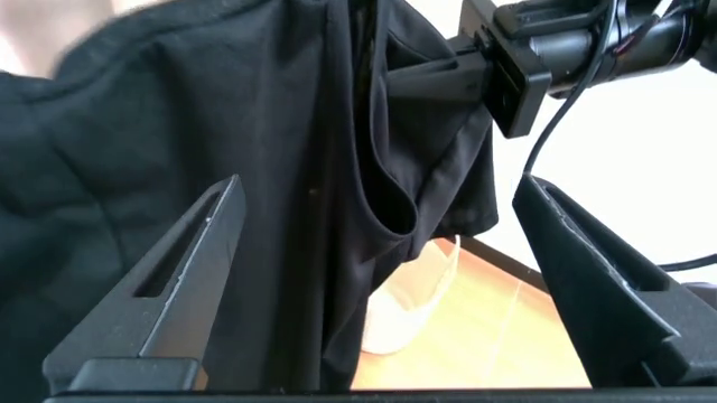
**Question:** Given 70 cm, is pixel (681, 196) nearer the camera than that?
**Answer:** no

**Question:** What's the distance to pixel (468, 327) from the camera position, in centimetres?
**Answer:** 137.5 cm

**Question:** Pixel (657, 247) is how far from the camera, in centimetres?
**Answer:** 115.7 cm

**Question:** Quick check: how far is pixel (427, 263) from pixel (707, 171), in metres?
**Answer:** 0.851 m

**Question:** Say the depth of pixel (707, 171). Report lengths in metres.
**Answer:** 0.982 m

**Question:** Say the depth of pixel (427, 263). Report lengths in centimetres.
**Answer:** 136.2 cm

